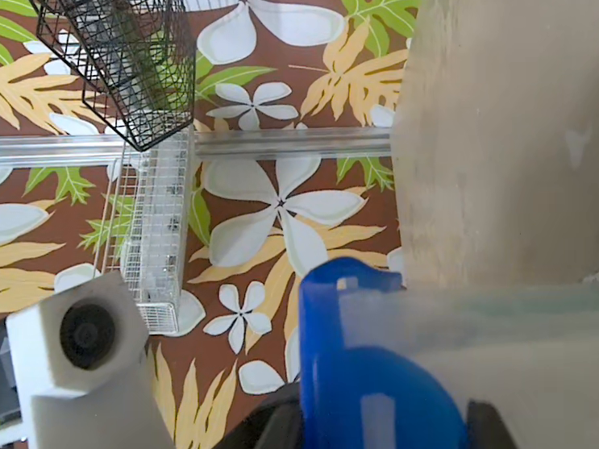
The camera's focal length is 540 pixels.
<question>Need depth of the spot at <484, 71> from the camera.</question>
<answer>40.7 centimeters from the camera.</answer>
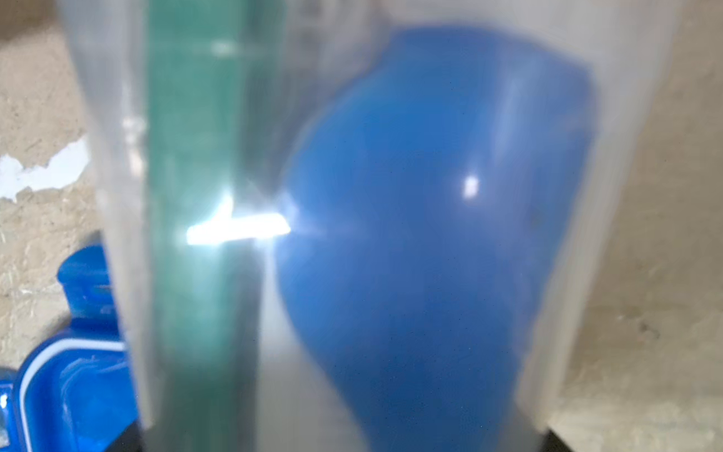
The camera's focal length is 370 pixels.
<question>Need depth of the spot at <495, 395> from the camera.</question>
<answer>11.2 centimeters from the camera.</answer>
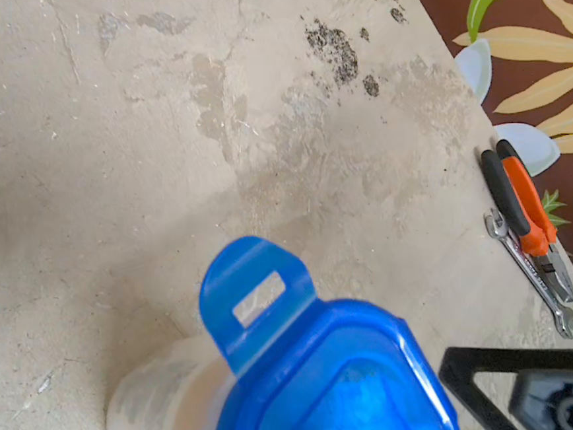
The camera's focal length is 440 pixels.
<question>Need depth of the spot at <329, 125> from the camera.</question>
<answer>35.9 centimeters from the camera.</answer>
